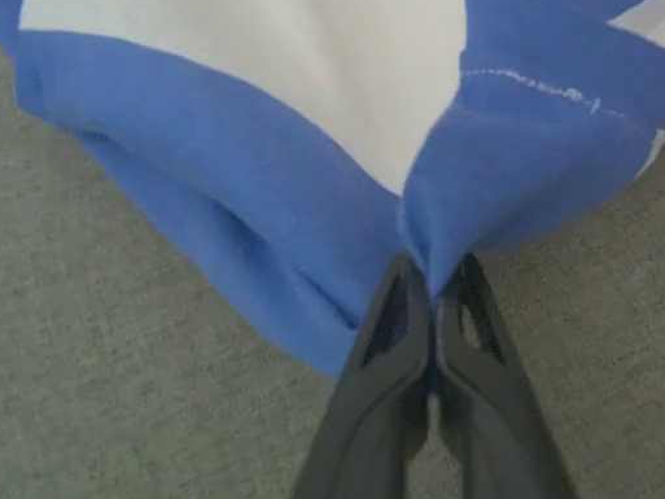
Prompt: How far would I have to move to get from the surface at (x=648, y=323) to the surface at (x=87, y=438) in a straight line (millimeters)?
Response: 142

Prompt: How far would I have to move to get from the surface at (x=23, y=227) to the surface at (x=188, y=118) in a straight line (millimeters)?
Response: 71

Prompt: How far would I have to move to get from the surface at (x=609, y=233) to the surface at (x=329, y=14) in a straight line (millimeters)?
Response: 112

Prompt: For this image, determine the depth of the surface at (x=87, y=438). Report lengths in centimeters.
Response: 16.3

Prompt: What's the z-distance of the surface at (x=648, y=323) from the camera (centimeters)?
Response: 16.6

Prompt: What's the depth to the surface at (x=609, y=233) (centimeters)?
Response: 17.7

